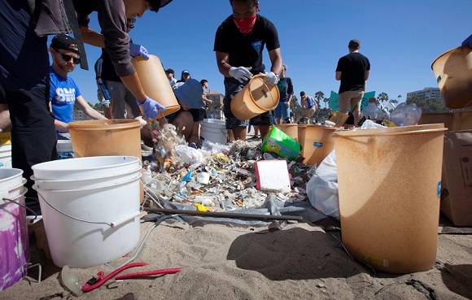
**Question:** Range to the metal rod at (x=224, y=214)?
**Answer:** 121.1 centimetres

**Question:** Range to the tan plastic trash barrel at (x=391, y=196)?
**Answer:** 81.1 centimetres

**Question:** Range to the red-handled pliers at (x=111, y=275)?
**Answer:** 82.3 centimetres

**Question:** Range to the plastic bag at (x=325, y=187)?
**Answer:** 123.2 centimetres

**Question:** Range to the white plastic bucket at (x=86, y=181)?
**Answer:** 81.5 centimetres

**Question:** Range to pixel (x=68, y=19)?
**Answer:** 104.0 centimetres

